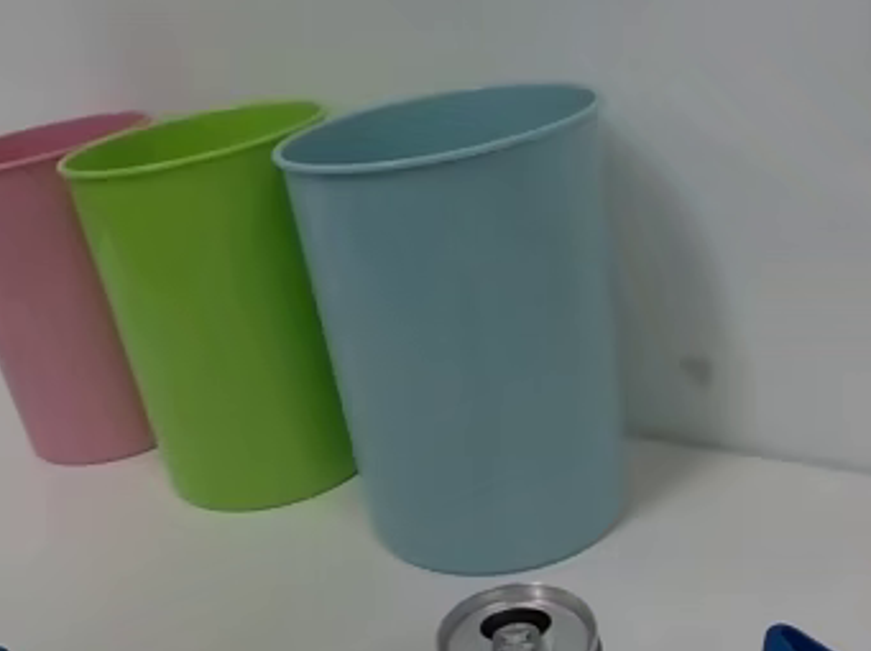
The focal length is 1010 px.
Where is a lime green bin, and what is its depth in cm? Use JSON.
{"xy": [200, 259], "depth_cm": 55.1}
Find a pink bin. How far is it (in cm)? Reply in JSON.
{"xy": [16, 236], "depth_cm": 65.0}
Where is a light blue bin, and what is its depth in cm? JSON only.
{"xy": [463, 287], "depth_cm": 45.2}
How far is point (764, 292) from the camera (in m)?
0.532
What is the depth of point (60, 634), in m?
0.542
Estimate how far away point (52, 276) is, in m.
0.661
